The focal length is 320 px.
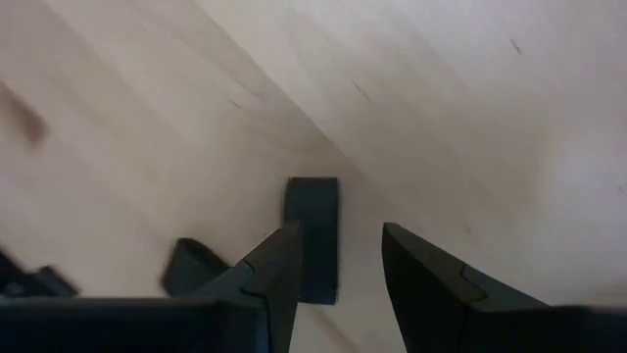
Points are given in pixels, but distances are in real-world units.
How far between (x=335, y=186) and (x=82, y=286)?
16.3 centimetres

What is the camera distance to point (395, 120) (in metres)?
0.117

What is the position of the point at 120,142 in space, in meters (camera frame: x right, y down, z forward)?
(-0.090, -0.017, 0.146)

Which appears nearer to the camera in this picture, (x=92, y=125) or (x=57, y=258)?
(x=92, y=125)

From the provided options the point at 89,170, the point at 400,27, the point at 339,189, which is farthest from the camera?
the point at 89,170

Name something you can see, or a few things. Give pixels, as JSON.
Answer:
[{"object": "flat black band", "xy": [313, 238]}]

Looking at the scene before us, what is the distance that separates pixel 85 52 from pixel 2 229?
0.124 metres

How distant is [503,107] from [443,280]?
0.073 metres

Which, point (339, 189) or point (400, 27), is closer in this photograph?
point (400, 27)

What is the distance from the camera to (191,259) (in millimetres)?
144

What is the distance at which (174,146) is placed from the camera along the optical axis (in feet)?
0.461

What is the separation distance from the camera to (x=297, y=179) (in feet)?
0.428

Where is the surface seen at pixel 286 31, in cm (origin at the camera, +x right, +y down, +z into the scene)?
(-1.0, -5.4, 11.6)

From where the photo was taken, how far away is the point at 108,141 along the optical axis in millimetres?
147

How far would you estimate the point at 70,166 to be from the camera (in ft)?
0.513

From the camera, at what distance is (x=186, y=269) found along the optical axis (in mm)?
144

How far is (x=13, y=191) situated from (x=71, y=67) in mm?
84

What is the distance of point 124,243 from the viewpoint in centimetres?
16.4
